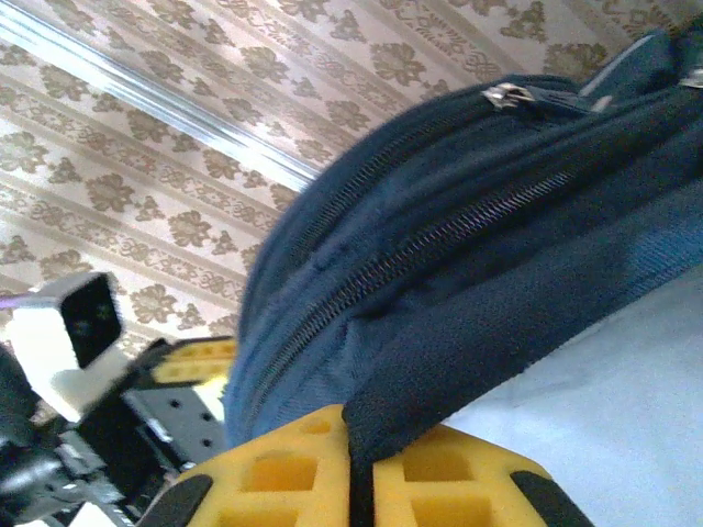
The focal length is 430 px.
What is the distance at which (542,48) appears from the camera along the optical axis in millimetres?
428

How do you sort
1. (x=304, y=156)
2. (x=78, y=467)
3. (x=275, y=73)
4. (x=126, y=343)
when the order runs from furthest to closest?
(x=304, y=156)
(x=126, y=343)
(x=275, y=73)
(x=78, y=467)

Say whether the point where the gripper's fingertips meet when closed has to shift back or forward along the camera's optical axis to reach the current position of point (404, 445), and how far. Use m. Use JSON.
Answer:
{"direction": "back", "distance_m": 0.023}

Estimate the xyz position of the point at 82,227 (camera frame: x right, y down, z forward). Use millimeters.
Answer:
(-433, -56, 676)

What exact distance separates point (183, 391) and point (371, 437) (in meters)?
0.174

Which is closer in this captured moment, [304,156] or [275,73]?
[275,73]

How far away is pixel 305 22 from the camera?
19.79 inches

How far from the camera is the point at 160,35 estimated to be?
608mm

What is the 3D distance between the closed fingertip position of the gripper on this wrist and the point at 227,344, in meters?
0.180

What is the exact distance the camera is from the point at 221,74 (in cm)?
64.6

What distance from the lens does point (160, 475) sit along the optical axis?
24.0cm

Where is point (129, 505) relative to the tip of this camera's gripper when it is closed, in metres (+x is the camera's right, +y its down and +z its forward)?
(-0.117, 0.089, 0.125)

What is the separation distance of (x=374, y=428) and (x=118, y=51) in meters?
0.792

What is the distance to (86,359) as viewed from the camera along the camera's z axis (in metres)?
0.224

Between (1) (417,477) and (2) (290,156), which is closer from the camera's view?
(1) (417,477)

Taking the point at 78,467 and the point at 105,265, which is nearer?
the point at 78,467

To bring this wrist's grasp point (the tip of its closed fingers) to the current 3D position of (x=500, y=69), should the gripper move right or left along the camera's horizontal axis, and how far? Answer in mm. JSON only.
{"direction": "right", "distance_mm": 159}

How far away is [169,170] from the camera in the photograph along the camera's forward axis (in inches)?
29.29

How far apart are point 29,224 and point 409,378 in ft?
2.517

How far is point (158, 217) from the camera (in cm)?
72.7

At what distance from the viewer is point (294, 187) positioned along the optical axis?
0.832 meters

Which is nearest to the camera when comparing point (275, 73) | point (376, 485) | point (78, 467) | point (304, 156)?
point (376, 485)

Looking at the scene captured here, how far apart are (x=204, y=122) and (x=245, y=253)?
9.54 inches

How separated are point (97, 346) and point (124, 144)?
0.599 m

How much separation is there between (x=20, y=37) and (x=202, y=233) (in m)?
0.402

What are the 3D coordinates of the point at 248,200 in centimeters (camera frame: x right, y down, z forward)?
(-19.7, -11.7, 79.8)

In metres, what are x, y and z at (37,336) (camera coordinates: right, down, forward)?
(-0.161, 0.037, 0.215)
